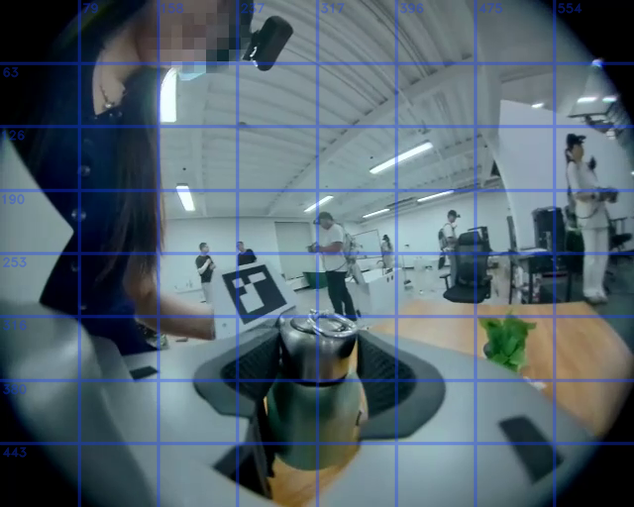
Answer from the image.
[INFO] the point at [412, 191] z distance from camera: 3.82 m
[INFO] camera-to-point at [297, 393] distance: 0.07 m
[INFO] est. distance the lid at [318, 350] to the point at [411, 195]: 5.07 m
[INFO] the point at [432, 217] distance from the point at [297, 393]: 5.31 m
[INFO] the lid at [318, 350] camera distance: 0.07 m
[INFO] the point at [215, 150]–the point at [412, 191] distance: 4.80 m
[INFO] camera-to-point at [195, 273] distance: 3.03 m
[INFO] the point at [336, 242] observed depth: 1.67 m
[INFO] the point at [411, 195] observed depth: 3.87 m
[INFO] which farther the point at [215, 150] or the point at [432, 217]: the point at [432, 217]
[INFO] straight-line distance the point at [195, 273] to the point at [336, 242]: 3.49 m
